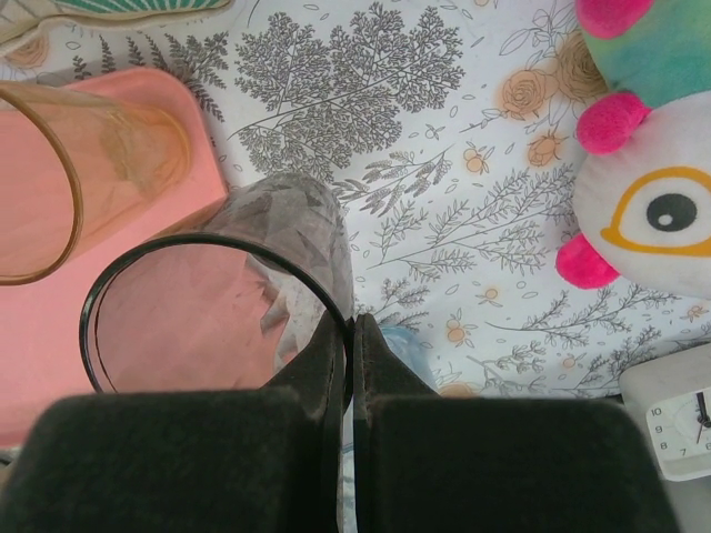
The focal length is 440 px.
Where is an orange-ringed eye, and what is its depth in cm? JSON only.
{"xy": [657, 212], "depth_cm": 22.6}
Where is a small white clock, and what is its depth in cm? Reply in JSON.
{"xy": [681, 416], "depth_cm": 32.4}
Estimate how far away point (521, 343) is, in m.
0.341
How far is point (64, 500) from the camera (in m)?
0.030
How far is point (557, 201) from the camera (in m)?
0.300
